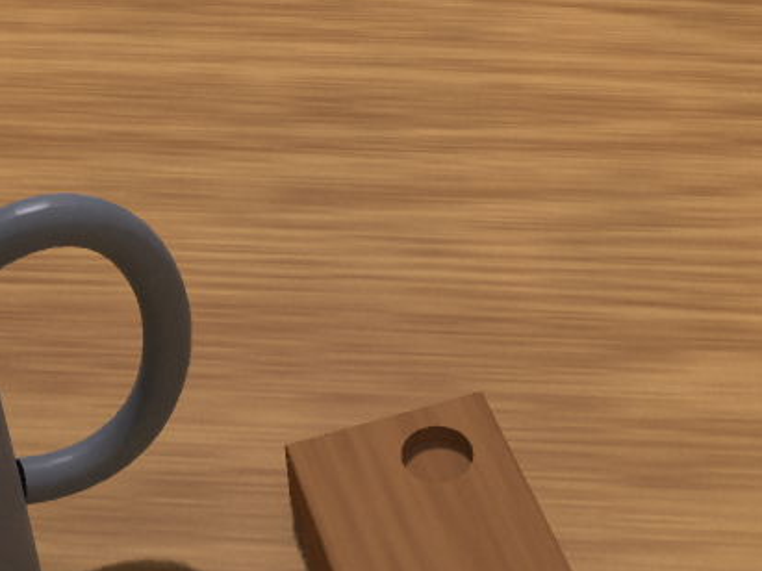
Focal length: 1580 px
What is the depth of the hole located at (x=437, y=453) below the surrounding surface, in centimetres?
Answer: 0.5 cm
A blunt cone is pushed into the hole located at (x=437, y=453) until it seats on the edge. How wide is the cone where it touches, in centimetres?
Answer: 1.6 cm
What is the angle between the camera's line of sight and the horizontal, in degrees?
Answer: 45 deg
